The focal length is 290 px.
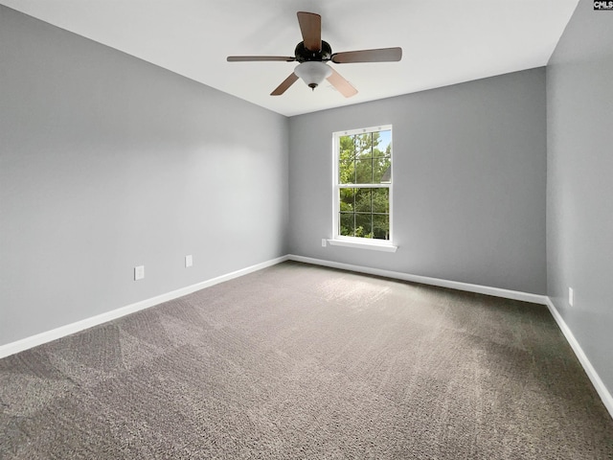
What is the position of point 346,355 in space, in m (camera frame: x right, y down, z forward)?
(0.29, 0.91, 2.10)

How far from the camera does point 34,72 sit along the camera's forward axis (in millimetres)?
2182

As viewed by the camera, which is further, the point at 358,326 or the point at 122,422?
the point at 358,326

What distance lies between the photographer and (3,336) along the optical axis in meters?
2.08

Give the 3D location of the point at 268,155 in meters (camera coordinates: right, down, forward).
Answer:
(-0.59, -1.16, 4.53)

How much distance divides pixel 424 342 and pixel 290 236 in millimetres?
3116

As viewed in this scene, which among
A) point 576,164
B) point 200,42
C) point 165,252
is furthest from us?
point 165,252

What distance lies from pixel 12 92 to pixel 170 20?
48.7 inches

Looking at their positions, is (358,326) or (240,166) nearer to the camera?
(358,326)

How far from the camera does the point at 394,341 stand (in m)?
2.29

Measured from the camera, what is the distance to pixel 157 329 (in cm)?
252

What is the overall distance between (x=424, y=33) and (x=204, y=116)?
2.49 meters

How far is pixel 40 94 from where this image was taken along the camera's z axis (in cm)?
221

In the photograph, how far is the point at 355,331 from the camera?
97.2 inches

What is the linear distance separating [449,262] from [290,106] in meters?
3.08

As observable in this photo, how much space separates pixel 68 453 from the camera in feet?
4.22

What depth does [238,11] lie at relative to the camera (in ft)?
6.87

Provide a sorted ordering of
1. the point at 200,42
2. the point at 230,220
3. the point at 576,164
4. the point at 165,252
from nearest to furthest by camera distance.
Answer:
1. the point at 576,164
2. the point at 200,42
3. the point at 165,252
4. the point at 230,220

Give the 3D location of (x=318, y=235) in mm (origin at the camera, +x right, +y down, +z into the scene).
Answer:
(194, 86, 4703)

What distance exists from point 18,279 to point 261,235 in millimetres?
2752

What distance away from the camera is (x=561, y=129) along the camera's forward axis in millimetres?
2430

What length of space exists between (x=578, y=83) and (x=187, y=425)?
3234 mm
